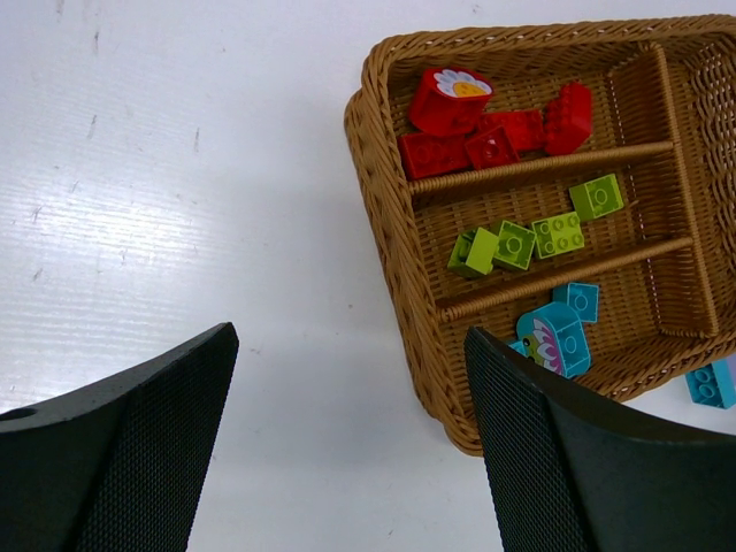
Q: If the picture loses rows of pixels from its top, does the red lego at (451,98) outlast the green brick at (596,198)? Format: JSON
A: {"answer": "no"}
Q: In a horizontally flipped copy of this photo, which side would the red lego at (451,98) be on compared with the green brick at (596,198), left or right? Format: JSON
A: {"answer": "right"}
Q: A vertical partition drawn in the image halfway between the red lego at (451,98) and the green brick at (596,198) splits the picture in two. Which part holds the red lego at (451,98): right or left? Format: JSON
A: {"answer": "left"}
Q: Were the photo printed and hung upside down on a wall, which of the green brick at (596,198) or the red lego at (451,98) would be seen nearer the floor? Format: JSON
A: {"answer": "the red lego"}
